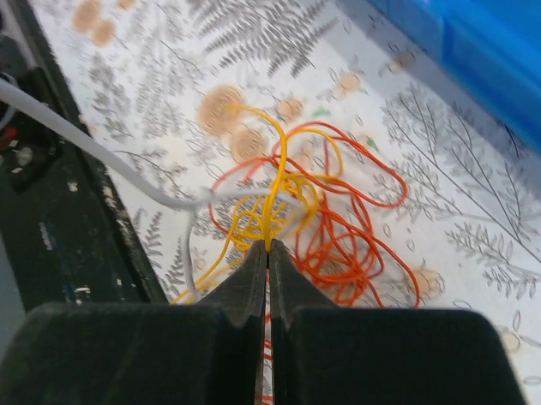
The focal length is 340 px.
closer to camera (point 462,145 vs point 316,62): point 462,145
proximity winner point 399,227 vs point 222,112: point 399,227
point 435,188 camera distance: 0.190 meters
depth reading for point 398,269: 0.191 meters
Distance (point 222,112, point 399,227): 0.153 meters
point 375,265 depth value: 0.196 meters
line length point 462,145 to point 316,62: 0.110 meters
